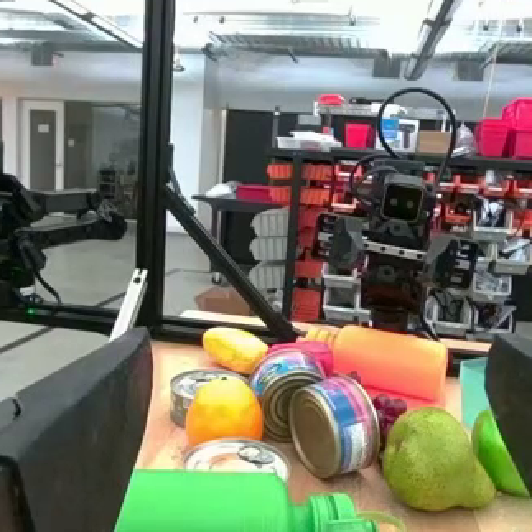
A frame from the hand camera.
Tell me the gap between the fingertips and the pear near column 435, row 475. Reply in plain English.
Estimated at 354 mm.

Which way and how far, horizontally and vertically, to line the fingers up with the orange near column 223, row 409? Reply in plain English.
47 mm left and 232 mm down.

How far in the gripper's pointing direction does the tin can near column 289, row 371 lie beyond the fingertips? Reply in plain English.
Something like 356 mm.

in gripper frame, up/down to the tin can near column 289, row 371? Reply in plain English.
Roughly 230 mm down.

What's the range from the camera to the orange near column 223, row 409? Reply in plain English.
469 mm or so.

